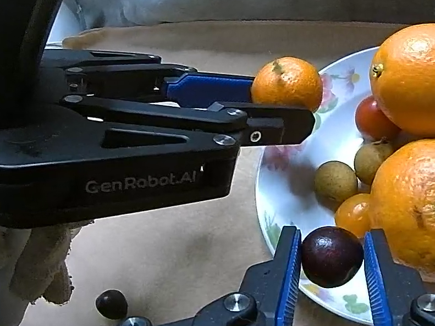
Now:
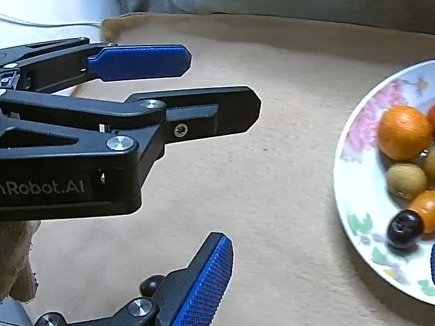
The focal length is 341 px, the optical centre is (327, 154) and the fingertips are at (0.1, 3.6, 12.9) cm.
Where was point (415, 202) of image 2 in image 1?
[342, 207]
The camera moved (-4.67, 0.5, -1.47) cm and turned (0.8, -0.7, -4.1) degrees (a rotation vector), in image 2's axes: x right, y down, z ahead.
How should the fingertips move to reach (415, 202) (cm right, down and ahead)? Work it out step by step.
Match in image 1: (342, 207)
Lens distortion: small
Corrected for the turn = (342, 207) rotated by (-0.8, 0.7, 4.1) degrees = (342, 213)
Parallax in x = 342 − 415 = -73 px
Pixels from centre = 342 − 327 = 15 px
Depth = (focal length × move right − pixels from centre × move ahead) ÷ parallax = (341 × (-4.67) − 15 × (-1.47)) ÷ (-73) = (-1592.47 − (-22.05)) ÷ (-73) = -1570.42 ÷ (-73) = 21.5 cm
Right of the camera ≈ 5.7 cm
Down from the camera ≈ 3.1 cm
Offset = (right, down, depth) − fingertips = (5.7, 3.1, 21.5) − (0.1, 3.6, 12.9) = (5.6, -0.5, 8.6) cm
Between the fingers? no
